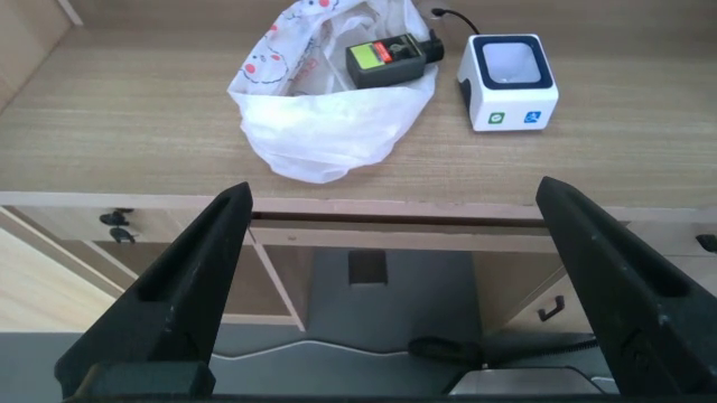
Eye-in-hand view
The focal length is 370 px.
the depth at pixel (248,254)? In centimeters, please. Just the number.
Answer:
102
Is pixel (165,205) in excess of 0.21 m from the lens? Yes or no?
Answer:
yes
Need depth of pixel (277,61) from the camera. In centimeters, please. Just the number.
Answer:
44
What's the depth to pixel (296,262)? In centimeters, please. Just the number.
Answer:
87
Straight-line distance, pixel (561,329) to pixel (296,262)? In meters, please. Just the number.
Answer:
0.70
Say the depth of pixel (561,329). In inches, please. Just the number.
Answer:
38
